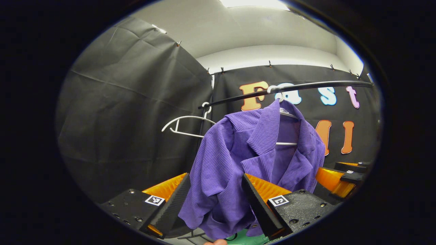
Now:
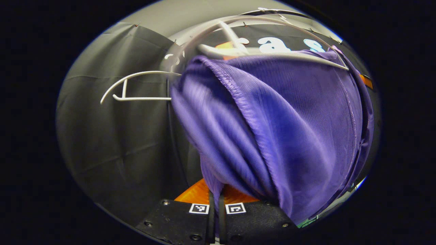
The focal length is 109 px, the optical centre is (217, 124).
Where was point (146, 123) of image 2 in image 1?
[176, 141]
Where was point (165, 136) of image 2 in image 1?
[185, 153]
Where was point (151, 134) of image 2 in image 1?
[177, 150]
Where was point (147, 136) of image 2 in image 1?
[174, 150]
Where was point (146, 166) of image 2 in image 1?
[167, 170]
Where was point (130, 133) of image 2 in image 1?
[164, 146]
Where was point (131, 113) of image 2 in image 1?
[168, 132]
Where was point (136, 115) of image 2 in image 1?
[170, 134]
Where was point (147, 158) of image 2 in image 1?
[169, 165]
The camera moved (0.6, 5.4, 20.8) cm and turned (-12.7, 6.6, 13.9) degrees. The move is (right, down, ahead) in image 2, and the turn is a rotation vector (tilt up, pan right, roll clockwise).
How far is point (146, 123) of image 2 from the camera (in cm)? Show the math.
Match in image 1: (176, 141)
Lens distortion: too large to triangulate
Depth by eye ≈ 40.5 cm
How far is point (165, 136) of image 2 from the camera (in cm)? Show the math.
Match in image 1: (185, 153)
Lens distortion: too large to triangulate
Depth by eye ≈ 49.2 cm
